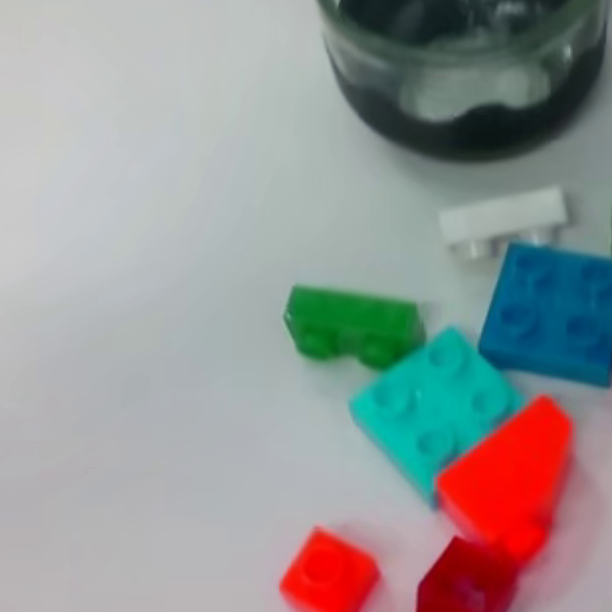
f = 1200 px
If you reflected this image in a mirror held along its side edge, would the reflection show the blue block near (561,304) to the right or left of the green block near (331,323)?
Answer: left
If you cropped inward from the right edge of this photo, which would be cut off first, the blue block near (561,304) or the green block near (331,323)?
Answer: the blue block
